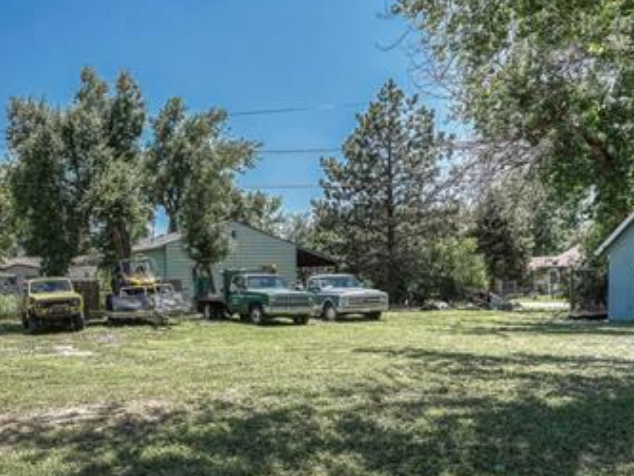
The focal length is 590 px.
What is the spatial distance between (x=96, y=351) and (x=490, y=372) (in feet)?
24.3

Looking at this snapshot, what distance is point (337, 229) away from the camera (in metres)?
35.9

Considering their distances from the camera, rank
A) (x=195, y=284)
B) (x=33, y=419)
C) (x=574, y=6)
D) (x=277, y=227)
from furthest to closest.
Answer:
(x=277, y=227)
(x=195, y=284)
(x=574, y=6)
(x=33, y=419)

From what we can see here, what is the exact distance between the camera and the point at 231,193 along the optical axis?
30.8 m

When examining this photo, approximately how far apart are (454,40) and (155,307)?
1204 centimetres

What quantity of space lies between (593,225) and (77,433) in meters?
23.2

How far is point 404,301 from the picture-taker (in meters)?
34.7

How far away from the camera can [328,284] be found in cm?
2351

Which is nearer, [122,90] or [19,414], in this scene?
[19,414]

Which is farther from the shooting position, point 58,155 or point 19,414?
point 58,155

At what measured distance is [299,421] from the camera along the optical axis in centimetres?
613

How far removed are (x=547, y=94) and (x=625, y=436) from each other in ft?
51.5

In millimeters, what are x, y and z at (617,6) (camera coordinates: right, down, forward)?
(3954, -3247, 10251)

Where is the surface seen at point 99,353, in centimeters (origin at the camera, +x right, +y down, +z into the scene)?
(-455, 244, 1145)

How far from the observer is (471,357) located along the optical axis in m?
11.8

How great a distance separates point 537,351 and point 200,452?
31.5ft

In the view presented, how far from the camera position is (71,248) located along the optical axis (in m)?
19.7

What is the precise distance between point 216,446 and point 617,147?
19.6 m

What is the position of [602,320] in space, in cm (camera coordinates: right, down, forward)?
(893, 294, 2346)

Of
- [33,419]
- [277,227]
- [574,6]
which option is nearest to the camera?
[33,419]

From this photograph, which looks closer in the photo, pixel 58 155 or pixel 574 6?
pixel 574 6

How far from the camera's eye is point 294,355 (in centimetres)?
1144

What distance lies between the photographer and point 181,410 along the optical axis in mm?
6341
